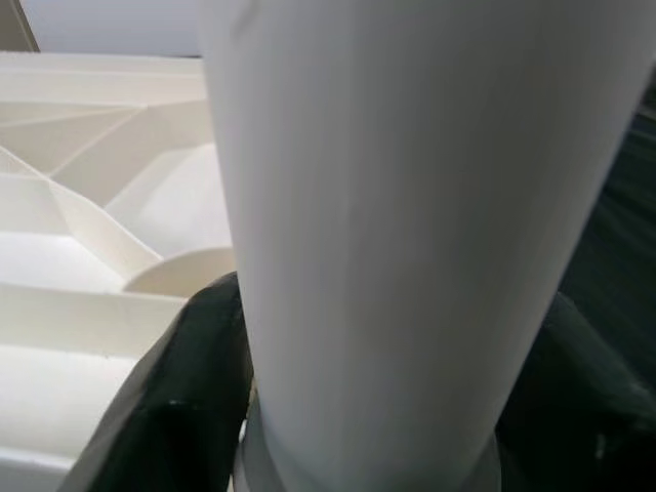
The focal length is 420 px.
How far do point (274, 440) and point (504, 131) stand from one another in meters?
0.05

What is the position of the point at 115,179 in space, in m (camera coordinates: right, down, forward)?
(-0.110, -0.031, 0.216)

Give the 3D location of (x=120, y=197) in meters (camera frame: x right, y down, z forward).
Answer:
(-0.105, -0.022, 0.211)

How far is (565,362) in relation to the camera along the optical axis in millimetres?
59

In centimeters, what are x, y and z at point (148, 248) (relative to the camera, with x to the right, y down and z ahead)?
(-6.5, 0.3, 15.2)

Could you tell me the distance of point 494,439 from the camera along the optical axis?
6.3cm

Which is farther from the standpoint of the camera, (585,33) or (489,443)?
(489,443)

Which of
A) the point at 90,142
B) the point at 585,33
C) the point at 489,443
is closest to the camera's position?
the point at 585,33

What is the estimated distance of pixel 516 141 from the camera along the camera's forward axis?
4.3 centimetres

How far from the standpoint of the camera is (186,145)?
257mm

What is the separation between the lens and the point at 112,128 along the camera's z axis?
0.794 ft

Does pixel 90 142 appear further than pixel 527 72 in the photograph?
Yes

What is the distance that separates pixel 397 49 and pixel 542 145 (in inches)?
0.72

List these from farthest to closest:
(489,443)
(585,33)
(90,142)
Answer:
1. (90,142)
2. (489,443)
3. (585,33)

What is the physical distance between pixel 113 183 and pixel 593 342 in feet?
0.72

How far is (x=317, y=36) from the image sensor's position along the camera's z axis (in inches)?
1.60

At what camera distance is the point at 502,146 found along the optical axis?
0.142 feet

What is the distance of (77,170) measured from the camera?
7.97 inches

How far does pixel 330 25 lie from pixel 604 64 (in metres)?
0.03

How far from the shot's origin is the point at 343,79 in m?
0.04

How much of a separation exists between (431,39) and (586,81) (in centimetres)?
1.6
